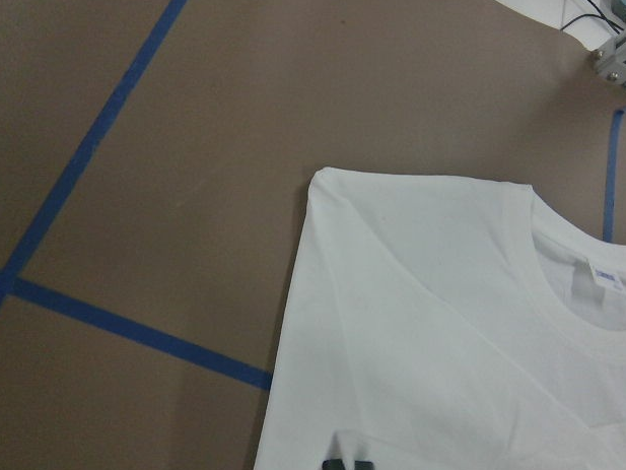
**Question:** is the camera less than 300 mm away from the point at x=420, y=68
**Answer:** No

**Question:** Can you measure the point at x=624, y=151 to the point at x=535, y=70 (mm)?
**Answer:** 115

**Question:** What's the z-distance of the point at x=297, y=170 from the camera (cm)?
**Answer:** 34

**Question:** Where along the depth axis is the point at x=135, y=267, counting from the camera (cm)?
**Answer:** 28

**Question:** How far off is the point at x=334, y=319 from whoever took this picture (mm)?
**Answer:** 310

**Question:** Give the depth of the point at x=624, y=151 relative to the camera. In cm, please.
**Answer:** 44

